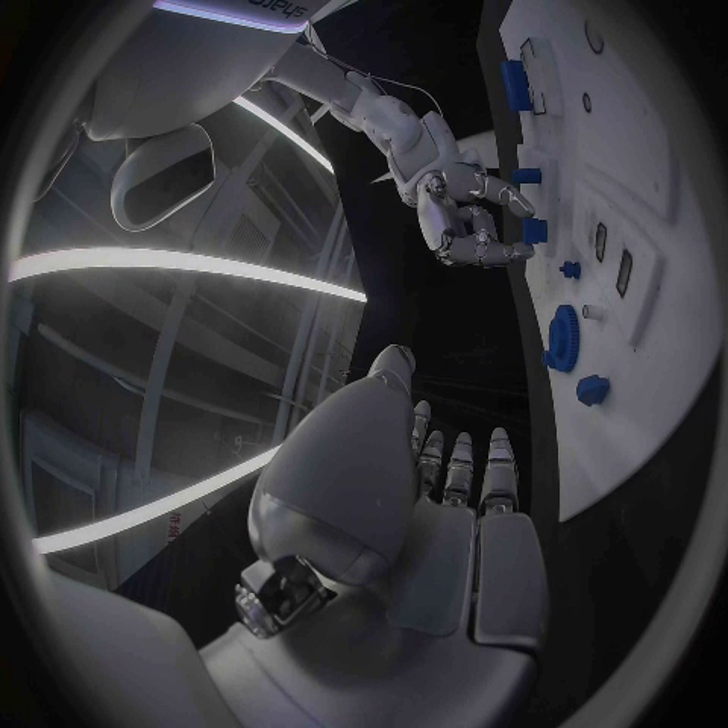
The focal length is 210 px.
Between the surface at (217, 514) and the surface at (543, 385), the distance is 1209 millimetres.
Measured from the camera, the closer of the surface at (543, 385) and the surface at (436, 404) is the surface at (543, 385).
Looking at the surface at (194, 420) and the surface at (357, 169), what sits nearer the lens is the surface at (357, 169).
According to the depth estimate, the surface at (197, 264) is 1134 millimetres from the camera.
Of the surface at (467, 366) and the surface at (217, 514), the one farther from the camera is the surface at (467, 366).
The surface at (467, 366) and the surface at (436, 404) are 265 millimetres apart.
